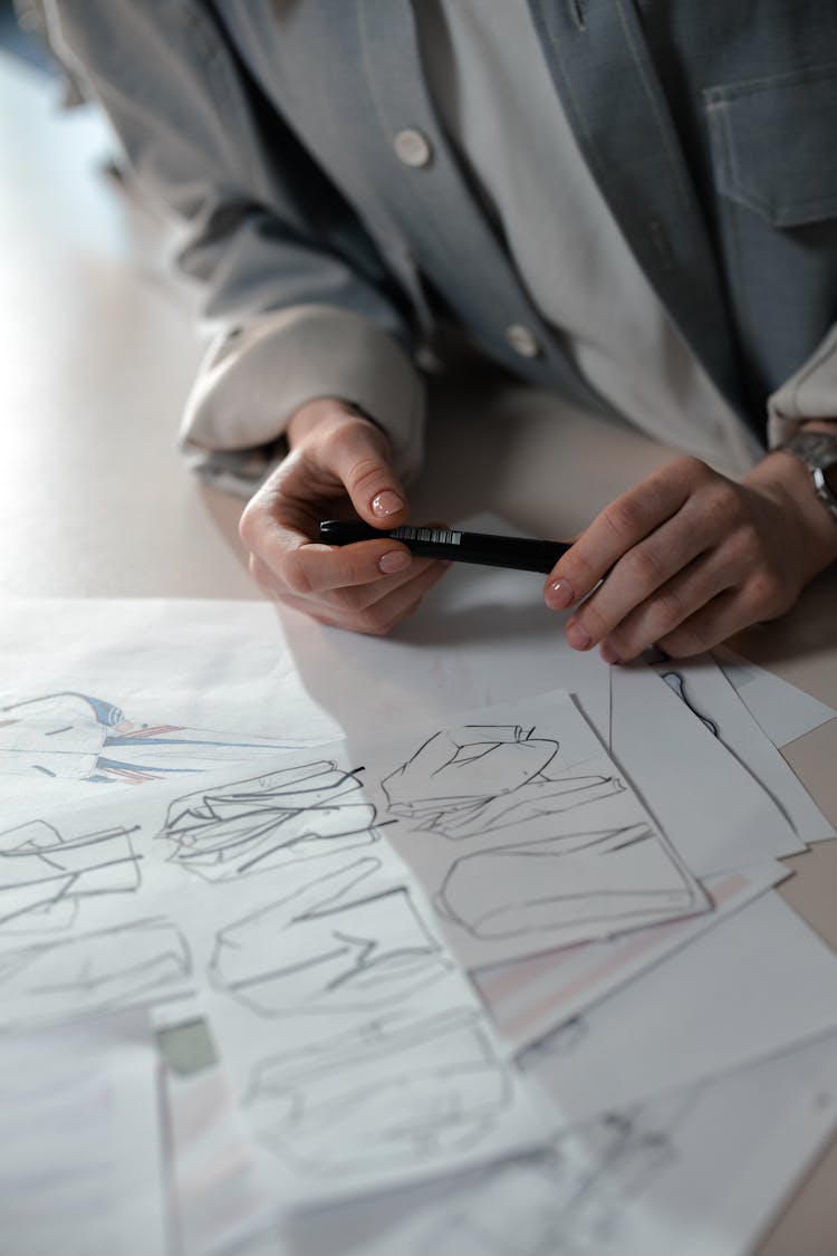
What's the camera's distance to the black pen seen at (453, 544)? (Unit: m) Its depth is about 0.62 metres.
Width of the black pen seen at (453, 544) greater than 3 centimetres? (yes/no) no
